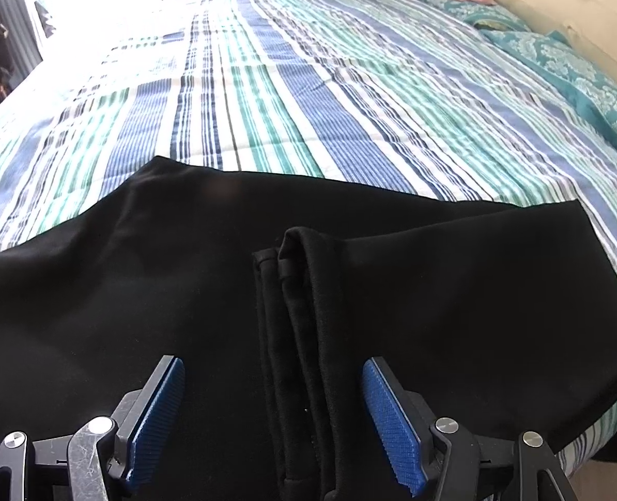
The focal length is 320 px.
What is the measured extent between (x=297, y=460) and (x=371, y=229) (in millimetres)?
135

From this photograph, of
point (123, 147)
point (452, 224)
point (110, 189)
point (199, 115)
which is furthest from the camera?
point (199, 115)

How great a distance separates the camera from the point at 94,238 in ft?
0.571

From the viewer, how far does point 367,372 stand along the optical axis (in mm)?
108

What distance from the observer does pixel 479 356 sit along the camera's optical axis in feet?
0.469

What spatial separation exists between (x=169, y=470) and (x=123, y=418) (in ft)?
0.206

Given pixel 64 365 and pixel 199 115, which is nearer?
pixel 64 365

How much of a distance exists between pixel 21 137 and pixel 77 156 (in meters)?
0.216

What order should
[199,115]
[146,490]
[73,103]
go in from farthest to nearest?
[73,103] > [199,115] > [146,490]

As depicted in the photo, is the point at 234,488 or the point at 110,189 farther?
the point at 110,189

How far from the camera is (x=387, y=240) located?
6.74 inches

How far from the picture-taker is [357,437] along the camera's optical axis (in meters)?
0.108

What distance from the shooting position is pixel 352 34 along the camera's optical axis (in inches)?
23.43

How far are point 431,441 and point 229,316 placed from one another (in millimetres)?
114

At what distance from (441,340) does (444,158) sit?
0.207 metres

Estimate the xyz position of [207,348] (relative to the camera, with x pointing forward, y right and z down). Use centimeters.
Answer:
(14.3, -4.8, 4.7)

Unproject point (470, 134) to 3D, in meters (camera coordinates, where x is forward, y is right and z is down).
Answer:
(0.333, 0.198, -0.142)

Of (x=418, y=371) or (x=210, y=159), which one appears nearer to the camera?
(x=418, y=371)

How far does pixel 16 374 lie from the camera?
0.117 meters

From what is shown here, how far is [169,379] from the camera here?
0.091 m

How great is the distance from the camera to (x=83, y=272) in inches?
6.31

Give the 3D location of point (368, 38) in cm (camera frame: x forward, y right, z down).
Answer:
(58.2, 14.5, -46.5)

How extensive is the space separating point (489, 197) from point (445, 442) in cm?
24.3
